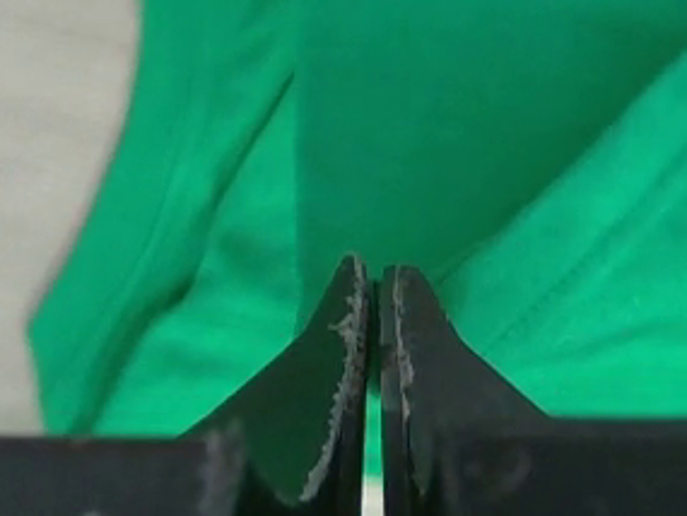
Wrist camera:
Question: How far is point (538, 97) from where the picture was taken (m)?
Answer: I'd say 0.285 metres.

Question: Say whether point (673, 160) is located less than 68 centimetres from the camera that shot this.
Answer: Yes.

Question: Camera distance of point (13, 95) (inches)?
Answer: It's about 11.0 inches away.

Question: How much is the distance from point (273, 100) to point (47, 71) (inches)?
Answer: I'd say 2.6 inches.

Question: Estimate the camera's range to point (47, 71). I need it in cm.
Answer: Approximately 27.8 centimetres.

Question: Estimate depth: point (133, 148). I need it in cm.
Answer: Close to 28.8 centimetres.

